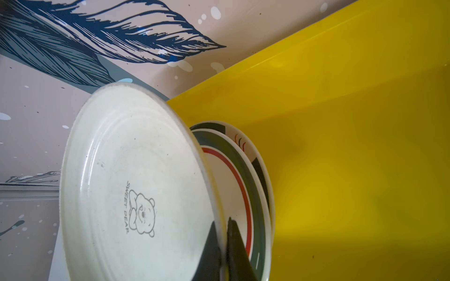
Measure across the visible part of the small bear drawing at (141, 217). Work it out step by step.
True size ≈ 3.2 cm
Edge pixels: (141, 233), (142, 194)
Apparent size = sqrt((142 - 141)^2 + (233 - 194)^2) = 39 px
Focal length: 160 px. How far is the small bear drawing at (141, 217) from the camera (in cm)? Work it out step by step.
Distance = focal length * true size / apparent size = 160 * 3.2 / 39 = 13.1 cm
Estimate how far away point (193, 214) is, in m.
0.106
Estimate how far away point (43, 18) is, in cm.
17.7
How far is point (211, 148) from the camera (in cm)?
17.7
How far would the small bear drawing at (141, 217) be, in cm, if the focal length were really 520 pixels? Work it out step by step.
Distance = focal length * true size / apparent size = 520 * 3.2 / 39 = 42.7 cm
